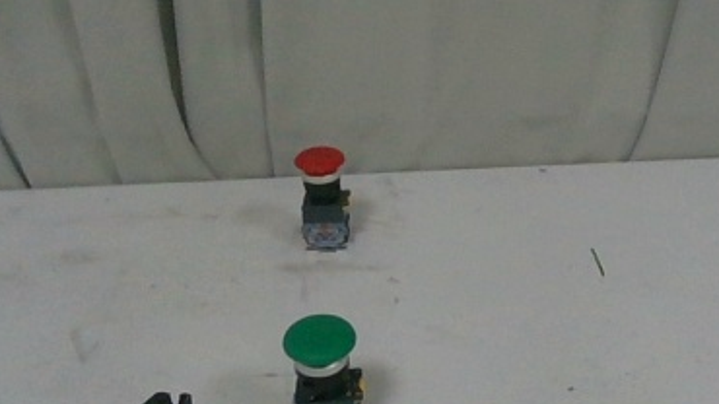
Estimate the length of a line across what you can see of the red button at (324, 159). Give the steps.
True span ≈ 3.5 cm
Opposite edges: (298, 168), (342, 153)
Span in pixels = √((342 − 298)² + (168 − 153)²) = 46 px
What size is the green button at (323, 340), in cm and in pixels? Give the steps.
True span ≈ 3.7 cm
Opposite edges: (284, 340), (354, 340)
Span in pixels = 354 − 284 = 70 px
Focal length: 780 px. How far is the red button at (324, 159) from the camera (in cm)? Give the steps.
Distance from the camera = focal length × true span ÷ span in pixels = 780 × 3.5 ÷ 46 = 59.3 cm
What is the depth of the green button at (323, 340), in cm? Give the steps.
Distance from the camera = focal length × true span ÷ span in pixels = 780 × 3.7 ÷ 70 = 41.2 cm
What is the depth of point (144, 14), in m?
0.611
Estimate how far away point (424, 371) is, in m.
0.494
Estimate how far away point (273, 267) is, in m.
0.598
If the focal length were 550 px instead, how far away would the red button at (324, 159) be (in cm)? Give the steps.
Distance from the camera = focal length × true span ÷ span in pixels = 550 × 3.5 ÷ 46 = 41.8 cm
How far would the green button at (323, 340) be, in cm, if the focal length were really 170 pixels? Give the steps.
Distance from the camera = focal length × true span ÷ span in pixels = 170 × 3.7 ÷ 70 = 9.0 cm
